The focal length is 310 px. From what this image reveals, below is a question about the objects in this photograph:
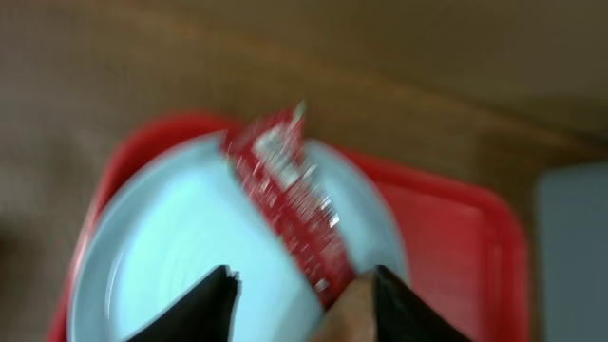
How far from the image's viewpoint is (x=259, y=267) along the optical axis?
0.598 feet

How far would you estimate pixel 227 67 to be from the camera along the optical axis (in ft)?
0.676

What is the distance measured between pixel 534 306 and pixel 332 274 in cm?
18.0

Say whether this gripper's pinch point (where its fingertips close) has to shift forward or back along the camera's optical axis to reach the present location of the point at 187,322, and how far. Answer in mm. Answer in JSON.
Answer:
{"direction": "back", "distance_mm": 34}

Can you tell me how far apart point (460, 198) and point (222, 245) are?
178mm

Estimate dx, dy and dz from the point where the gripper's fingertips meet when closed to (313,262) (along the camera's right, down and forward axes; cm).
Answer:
(0.7, 2.0, 8.9)

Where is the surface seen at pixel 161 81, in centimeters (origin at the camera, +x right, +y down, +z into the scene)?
(-9.0, -5.7, 19.2)

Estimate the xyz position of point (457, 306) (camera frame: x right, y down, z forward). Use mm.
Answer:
(109, 96, 219)

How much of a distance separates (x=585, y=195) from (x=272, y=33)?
274mm

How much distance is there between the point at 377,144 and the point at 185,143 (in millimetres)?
132

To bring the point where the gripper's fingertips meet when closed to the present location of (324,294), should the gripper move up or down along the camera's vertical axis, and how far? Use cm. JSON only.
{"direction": "down", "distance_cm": 4.0}

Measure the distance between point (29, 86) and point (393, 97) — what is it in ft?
0.769

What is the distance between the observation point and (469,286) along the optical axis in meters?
0.225

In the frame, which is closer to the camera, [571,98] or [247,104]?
[247,104]

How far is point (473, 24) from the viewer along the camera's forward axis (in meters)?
0.198

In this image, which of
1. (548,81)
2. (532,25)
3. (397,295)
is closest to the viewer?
(397,295)

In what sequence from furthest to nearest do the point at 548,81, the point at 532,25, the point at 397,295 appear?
the point at 548,81
the point at 532,25
the point at 397,295

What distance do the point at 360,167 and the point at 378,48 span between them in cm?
9.5

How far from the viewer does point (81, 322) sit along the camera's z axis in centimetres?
14.2

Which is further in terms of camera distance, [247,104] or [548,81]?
[548,81]

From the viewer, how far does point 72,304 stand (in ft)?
0.461

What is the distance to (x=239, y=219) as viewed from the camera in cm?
18.3

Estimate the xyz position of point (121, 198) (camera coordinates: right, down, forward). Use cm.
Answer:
(-9.3, 1.3, 15.5)

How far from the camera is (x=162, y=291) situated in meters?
0.165

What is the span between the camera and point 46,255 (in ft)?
0.523

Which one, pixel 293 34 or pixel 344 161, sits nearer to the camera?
pixel 344 161

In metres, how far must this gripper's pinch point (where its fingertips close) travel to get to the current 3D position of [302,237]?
0.087
